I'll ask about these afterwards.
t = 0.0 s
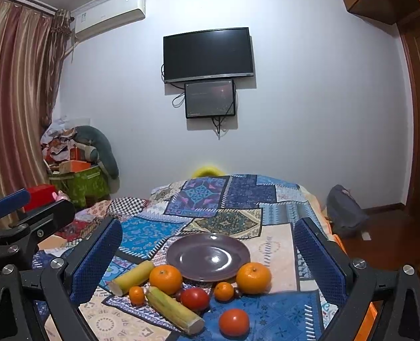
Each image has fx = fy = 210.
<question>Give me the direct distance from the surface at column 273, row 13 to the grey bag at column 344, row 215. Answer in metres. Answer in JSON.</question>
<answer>{"result_m": 1.81}</answer>
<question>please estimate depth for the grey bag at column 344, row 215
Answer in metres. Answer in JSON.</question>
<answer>{"result_m": 1.37}</answer>
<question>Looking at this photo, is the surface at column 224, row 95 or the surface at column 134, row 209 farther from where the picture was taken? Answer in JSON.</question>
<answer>{"result": "surface at column 224, row 95"}</answer>
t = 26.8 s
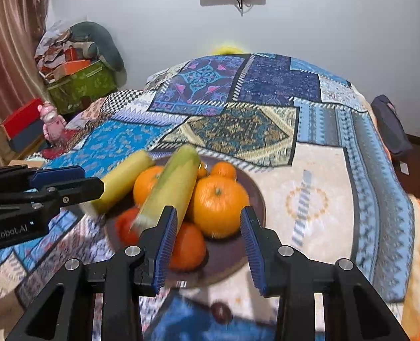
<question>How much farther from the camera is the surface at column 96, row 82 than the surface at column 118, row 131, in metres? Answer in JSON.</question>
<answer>{"result_m": 0.83}</answer>
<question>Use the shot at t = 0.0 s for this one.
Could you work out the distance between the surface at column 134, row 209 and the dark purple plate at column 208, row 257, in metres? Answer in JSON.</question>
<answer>{"result_m": 0.78}</answer>
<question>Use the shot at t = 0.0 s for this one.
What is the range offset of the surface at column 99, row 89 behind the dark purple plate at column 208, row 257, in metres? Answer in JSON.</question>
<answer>{"result_m": 1.25}</answer>
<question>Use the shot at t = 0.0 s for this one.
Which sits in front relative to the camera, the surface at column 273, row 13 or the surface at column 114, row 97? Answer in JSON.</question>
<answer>{"result": "surface at column 273, row 13"}</answer>
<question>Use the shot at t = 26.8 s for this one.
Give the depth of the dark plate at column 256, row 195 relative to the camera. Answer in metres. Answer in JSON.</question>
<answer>{"result_m": 0.24}</answer>
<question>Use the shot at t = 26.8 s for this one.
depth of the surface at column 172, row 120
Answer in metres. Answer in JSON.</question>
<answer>{"result_m": 0.47}</answer>
